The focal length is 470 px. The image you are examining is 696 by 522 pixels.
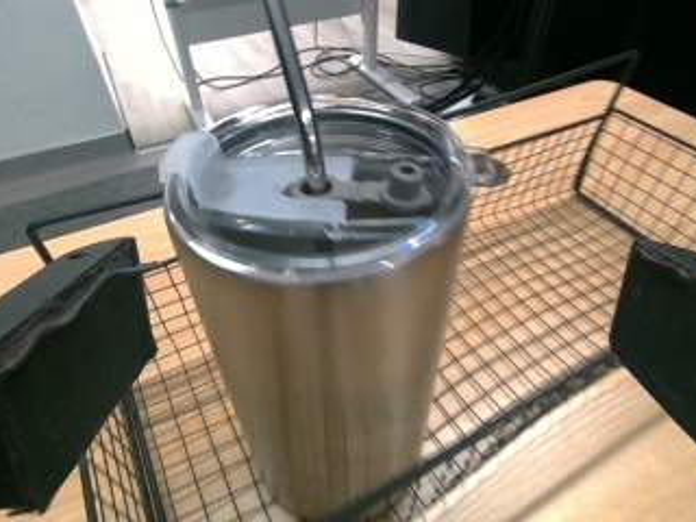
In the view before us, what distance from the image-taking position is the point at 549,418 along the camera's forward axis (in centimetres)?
26.1

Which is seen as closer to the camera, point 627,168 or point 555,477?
point 555,477

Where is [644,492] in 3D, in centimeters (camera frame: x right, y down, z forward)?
(14.9, 11.6, 23.4)

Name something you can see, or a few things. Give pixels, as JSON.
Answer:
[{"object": "lid", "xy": [325, 190]}, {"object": "tumbler", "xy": [325, 316]}]

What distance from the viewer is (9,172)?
1445mm

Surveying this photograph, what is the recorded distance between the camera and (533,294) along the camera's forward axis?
329 mm

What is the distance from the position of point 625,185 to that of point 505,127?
14.0 centimetres

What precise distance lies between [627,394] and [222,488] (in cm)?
23.2

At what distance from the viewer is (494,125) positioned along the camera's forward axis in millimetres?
505

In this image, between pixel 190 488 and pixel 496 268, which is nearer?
pixel 190 488

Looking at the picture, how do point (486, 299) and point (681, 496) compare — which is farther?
point (486, 299)

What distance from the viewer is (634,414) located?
0.26 m

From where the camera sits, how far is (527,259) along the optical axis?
1.154 ft

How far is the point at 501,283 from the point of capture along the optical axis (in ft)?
1.10

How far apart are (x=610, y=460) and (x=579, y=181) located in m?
0.24

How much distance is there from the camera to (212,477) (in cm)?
24.4

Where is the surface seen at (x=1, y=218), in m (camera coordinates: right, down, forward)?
(-0.959, -0.117, 1.300)
